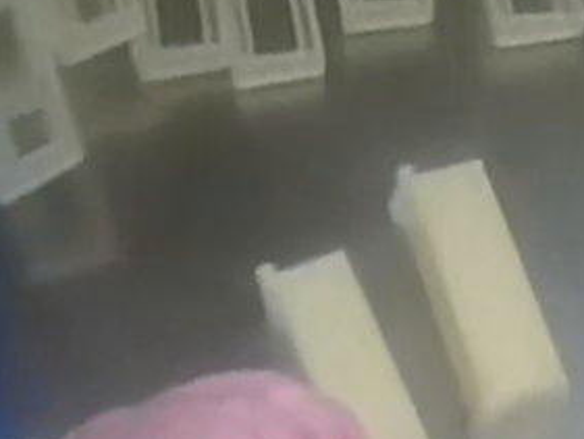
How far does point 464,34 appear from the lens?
695 mm

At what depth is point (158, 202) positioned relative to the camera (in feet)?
2.449

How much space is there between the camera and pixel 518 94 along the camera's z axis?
695mm

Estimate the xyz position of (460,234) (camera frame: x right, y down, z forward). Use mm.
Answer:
(79, 7, 586)

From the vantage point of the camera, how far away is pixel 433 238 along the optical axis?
59.3 centimetres

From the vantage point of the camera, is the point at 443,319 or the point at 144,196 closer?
the point at 443,319

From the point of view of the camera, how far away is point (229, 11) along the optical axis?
2.274 feet

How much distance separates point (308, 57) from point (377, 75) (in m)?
0.042

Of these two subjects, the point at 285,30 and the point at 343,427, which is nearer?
the point at 343,427

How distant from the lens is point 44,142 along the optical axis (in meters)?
0.637

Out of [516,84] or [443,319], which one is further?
[516,84]

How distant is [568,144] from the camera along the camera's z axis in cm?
69.6

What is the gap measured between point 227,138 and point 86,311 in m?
0.135

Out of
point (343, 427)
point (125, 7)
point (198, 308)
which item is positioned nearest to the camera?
point (343, 427)

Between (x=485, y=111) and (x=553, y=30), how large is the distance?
5.8 centimetres

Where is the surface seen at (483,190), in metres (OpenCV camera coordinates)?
(0.091, -0.014, 0.590)

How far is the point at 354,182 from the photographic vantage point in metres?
0.719

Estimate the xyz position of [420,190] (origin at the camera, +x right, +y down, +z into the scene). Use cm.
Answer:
(6.2, -1.4, 60.0)

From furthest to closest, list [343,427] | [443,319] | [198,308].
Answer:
[198,308], [443,319], [343,427]

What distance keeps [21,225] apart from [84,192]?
4.5cm

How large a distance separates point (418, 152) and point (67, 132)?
0.655ft

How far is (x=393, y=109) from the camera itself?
708mm

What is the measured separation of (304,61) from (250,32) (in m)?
0.035
